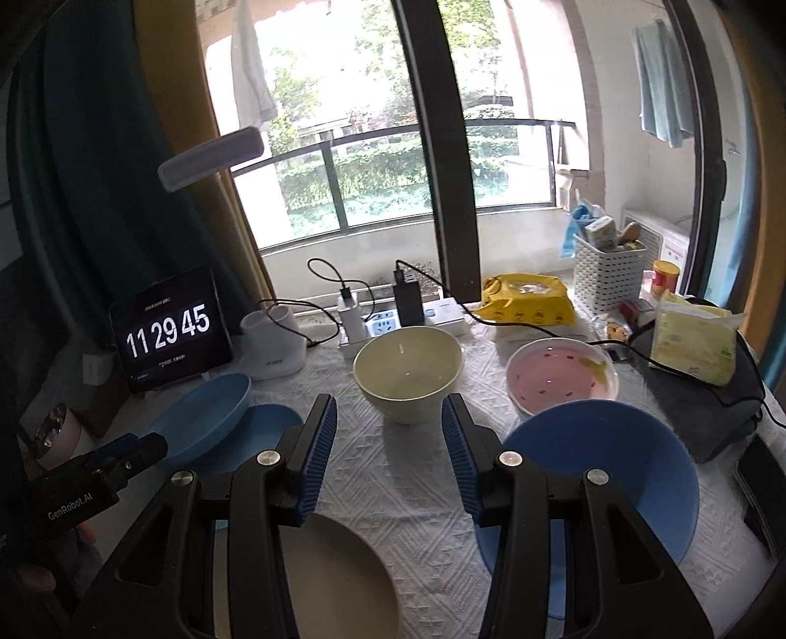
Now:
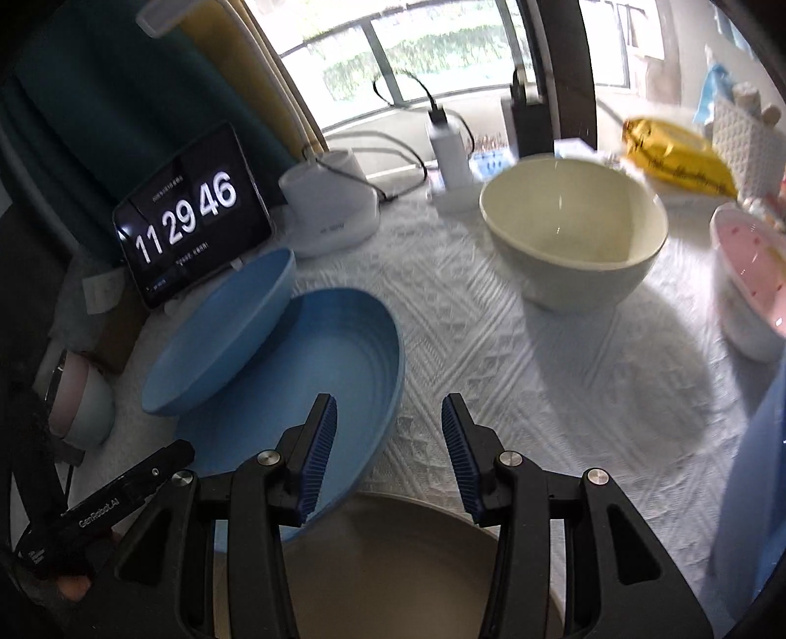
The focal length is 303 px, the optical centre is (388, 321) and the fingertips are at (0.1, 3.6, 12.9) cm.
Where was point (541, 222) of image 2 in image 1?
[398, 369]
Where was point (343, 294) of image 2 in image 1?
[279, 408]
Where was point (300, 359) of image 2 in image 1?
[250, 450]
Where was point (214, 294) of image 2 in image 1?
[191, 395]
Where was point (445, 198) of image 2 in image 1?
[348, 348]
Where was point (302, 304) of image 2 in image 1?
[253, 414]
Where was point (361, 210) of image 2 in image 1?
[295, 351]
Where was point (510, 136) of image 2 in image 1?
[395, 304]
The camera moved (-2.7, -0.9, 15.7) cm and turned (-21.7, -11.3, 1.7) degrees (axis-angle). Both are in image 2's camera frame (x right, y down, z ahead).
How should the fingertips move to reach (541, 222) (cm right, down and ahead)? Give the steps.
Match in image 1: (398, 369)
Lens distortion: too large to triangulate
Depth by eye ≈ 19.4 cm
Right of the camera ≈ 11.2 cm
Down from the camera ≈ -7.3 cm
Offset = (right, down, depth) - fingertips = (11.2, -7.3, 19.4) - (0.1, 3.6, 12.9) = (11.1, -10.9, 6.5) cm
If I closed now, would that point be between the fingertips? no
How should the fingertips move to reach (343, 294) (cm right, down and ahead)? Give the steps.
Match in image 1: (279, 408)
Lens distortion: small
Without the rotation = (279, 408) rotated by (21.7, 11.3, -1.7) degrees = (347, 291)
Disparity in x = 347 - 343 = 4 px, too small to triangulate
Depth by eye ≈ 20.3 cm
Right of the camera = (x - centre x) × depth / focal length = (343 - 388) × 20.3 / 303 = -3.0 cm
Down from the camera = (y - centre y) × depth / focal length = (294 - 321) × 20.3 / 303 = -1.8 cm
Offset = (right, down, depth) - fingertips = (-3.0, -1.8, 20.3) - (0.1, 3.6, 12.9) = (-3.1, -5.4, 7.4) cm
If I closed now, would that point be between the fingertips? no
